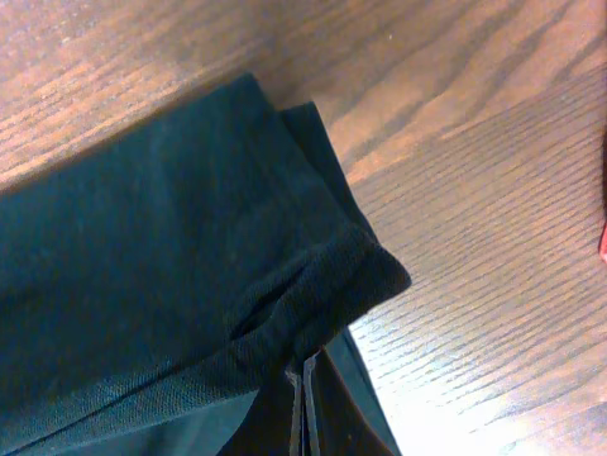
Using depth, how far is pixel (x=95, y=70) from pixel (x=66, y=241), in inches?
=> 3.7 inches
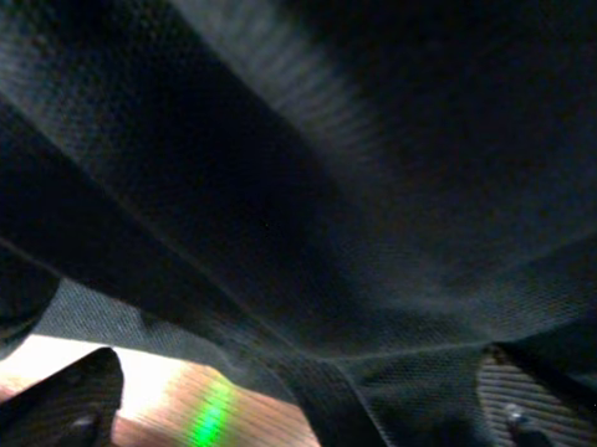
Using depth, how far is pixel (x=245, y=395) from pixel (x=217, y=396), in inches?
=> 0.5 inches
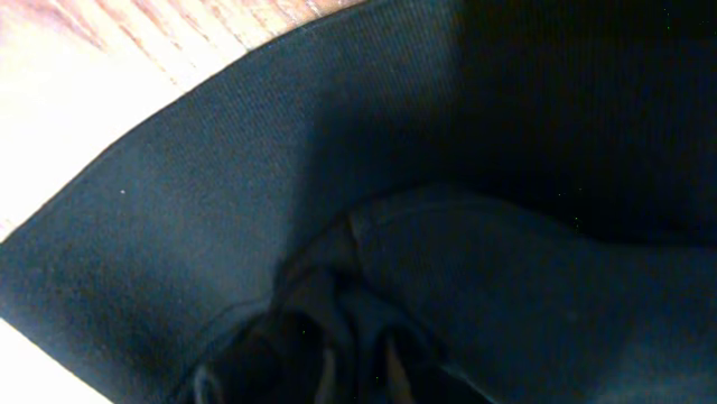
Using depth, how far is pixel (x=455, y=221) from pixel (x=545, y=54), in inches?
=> 2.0 inches
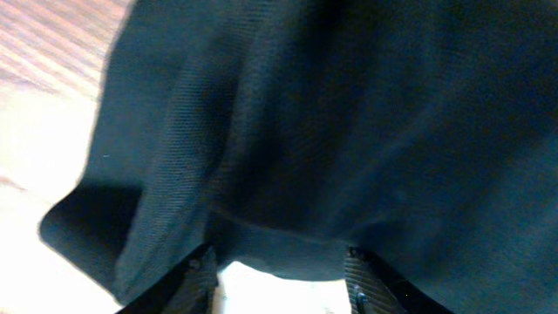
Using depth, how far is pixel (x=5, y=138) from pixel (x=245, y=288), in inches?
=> 6.3 inches
